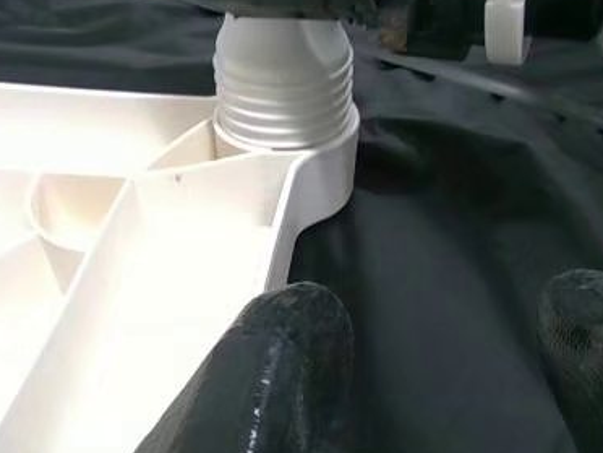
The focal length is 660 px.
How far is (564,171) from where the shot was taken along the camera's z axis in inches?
11.29

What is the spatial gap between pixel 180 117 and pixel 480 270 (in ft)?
0.406

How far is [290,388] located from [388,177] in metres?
0.224

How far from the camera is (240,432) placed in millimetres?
62

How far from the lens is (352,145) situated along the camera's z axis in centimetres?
24.9

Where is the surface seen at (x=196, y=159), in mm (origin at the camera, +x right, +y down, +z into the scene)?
(-36, -23, 242)

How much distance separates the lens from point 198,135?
0.793 feet

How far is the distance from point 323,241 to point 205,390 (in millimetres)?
190

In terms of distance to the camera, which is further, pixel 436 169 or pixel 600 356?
pixel 436 169

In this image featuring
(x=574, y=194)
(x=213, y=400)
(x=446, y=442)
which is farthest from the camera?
(x=574, y=194)

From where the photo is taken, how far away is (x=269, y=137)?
23.2 centimetres

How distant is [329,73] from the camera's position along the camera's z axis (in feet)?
0.751

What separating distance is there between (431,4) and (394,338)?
0.338 ft

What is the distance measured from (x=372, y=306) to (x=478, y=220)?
6.6cm

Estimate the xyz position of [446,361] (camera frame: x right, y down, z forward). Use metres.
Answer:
(0.046, 0.043, 0.208)

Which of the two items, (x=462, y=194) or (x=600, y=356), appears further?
(x=462, y=194)

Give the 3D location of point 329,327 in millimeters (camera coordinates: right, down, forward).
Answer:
(4, 13, 87)

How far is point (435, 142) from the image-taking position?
30.1 centimetres

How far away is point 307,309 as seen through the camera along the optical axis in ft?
0.279

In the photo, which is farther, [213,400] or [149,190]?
[149,190]

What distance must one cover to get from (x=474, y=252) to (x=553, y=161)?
0.248 feet

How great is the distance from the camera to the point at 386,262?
0.806 feet

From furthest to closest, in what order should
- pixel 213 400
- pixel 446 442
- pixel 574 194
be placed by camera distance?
pixel 574 194
pixel 446 442
pixel 213 400
